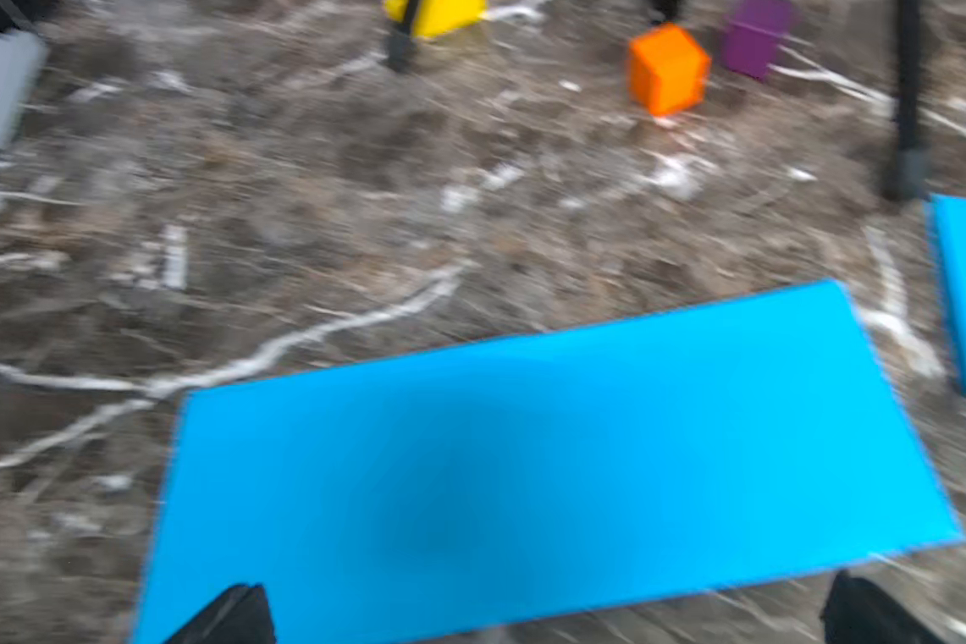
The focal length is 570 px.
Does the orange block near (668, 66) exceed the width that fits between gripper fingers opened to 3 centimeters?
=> yes
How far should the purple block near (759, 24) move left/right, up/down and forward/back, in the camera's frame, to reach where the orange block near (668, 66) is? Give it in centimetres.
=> left: 5.1, down: 2.5, back: 0.9
